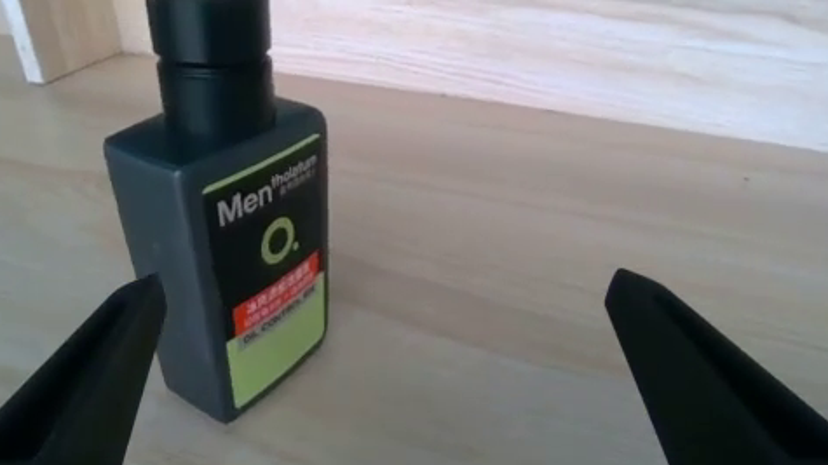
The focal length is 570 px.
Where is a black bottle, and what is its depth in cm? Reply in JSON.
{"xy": [217, 166], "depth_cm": 14.4}
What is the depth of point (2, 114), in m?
0.418
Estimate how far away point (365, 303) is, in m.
0.252
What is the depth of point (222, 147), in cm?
14.6
